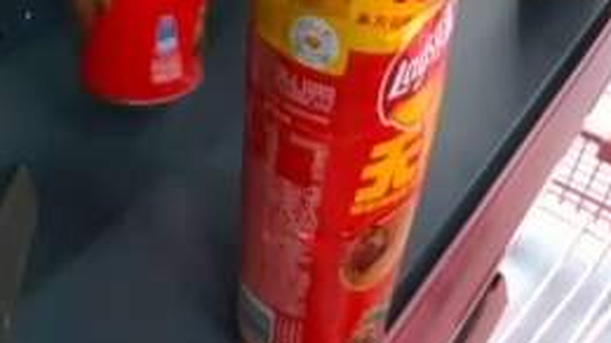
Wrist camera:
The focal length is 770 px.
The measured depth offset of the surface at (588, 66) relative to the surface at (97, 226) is sixteen centimetres.
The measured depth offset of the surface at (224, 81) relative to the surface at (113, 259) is twelve centimetres.
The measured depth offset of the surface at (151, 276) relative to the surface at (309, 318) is six centimetres.
